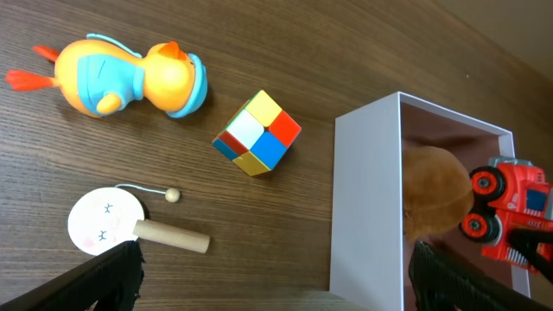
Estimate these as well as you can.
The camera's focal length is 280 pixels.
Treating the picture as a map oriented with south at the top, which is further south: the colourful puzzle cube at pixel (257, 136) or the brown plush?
the colourful puzzle cube
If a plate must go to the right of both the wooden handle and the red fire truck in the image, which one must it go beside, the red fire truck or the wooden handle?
the red fire truck
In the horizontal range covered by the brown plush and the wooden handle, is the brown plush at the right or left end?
right
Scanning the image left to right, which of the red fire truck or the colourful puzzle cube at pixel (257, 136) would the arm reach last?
the red fire truck
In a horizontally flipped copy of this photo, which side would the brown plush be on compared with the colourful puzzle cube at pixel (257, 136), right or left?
left
